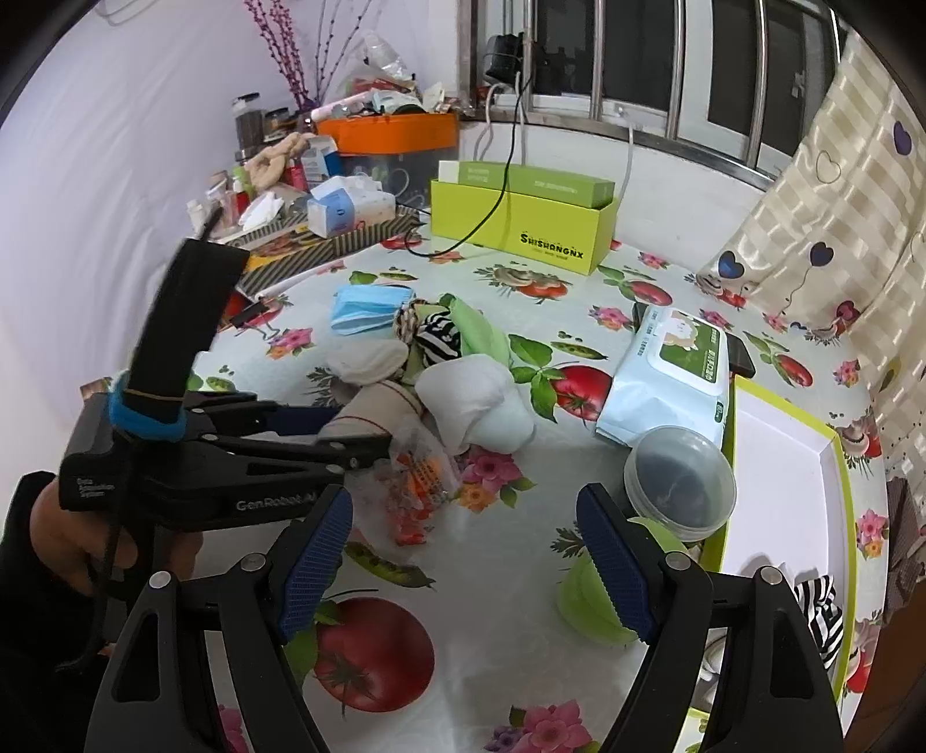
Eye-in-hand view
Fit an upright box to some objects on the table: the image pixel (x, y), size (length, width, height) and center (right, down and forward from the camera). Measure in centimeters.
white sock: [474, 398]; [6.0, 5.5, 5.3]; [0.8, 2.8, 23.1] cm

